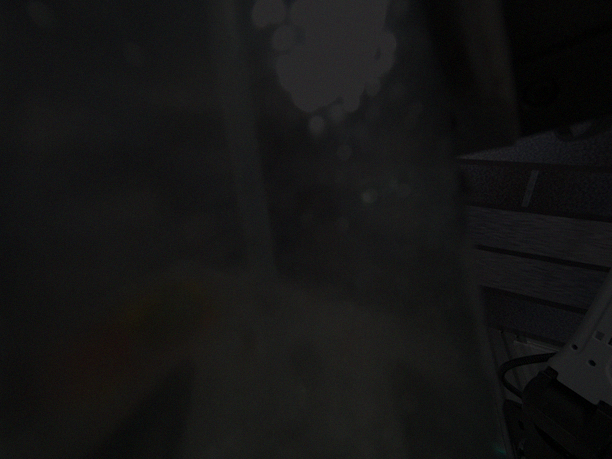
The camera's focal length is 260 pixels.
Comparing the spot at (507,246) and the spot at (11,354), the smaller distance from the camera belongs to the spot at (11,354).
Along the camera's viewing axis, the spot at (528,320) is 612 mm out.
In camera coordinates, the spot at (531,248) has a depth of 577 mm.
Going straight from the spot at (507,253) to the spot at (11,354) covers 750 mm.
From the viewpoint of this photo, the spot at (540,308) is 598 mm away.
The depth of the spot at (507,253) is 596 mm.
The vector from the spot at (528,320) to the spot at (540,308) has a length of 34 mm.
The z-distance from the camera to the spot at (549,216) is 552 mm.
